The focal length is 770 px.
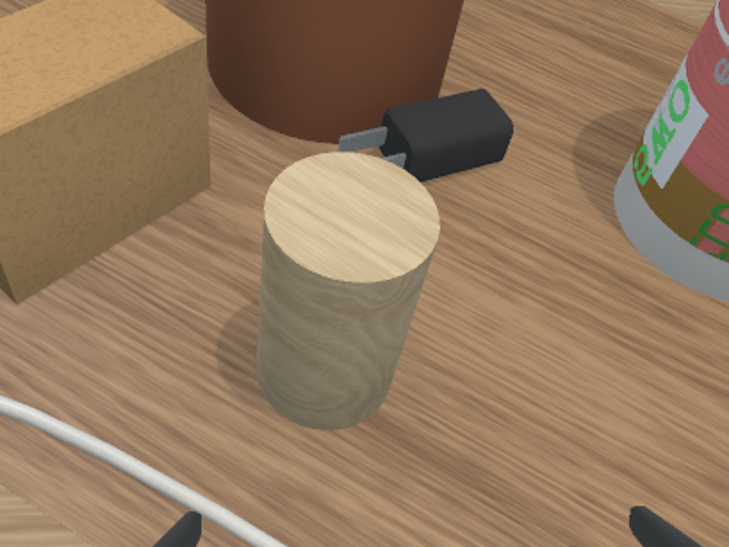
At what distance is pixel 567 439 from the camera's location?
0.198m

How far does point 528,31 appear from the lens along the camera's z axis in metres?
0.315

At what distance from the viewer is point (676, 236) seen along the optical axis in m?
0.231

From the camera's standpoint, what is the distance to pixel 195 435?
0.605 ft

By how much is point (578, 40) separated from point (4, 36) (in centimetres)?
21.9

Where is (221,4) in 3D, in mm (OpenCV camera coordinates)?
(-43, -81, 238)

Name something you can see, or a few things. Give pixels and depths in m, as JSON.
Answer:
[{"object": "cylinder", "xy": [339, 284], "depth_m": 0.145}, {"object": "charger", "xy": [439, 134], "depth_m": 0.240}, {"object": "mug", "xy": [334, 2], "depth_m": 0.218}, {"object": "box", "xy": [54, 129], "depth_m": 0.176}]

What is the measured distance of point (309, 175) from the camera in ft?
0.527

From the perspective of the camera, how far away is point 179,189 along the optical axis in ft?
0.738

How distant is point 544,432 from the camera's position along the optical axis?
19.9cm

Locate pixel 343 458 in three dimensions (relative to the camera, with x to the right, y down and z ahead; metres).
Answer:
(-0.005, 0.046, 0.186)

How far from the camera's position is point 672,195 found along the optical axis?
0.227 metres
